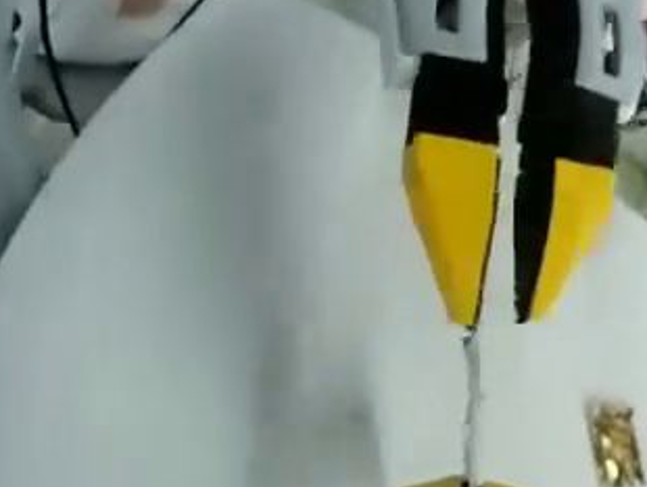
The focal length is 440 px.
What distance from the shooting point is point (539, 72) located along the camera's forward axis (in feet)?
0.355

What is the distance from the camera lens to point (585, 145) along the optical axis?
0.325ft

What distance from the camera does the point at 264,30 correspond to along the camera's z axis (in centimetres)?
30.8

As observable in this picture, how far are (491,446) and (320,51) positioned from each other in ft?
0.972

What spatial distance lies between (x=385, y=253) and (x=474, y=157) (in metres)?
0.142

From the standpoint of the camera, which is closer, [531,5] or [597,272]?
[531,5]

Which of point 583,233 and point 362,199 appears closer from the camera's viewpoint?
point 583,233

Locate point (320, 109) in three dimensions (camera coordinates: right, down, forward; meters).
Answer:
(-0.006, -0.087, 0.283)

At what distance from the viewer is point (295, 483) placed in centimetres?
15.3

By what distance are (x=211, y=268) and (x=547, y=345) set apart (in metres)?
0.210

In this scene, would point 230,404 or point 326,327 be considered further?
point 326,327

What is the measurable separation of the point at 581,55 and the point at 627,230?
0.423 m

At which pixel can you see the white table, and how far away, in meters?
[174,383], 0.158 meters

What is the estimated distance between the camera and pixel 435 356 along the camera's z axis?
0.214 metres

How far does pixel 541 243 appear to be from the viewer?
102mm

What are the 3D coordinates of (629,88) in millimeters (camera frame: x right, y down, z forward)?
(83, -47, 98)

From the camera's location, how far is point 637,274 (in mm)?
373

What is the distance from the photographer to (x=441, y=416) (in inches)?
7.65
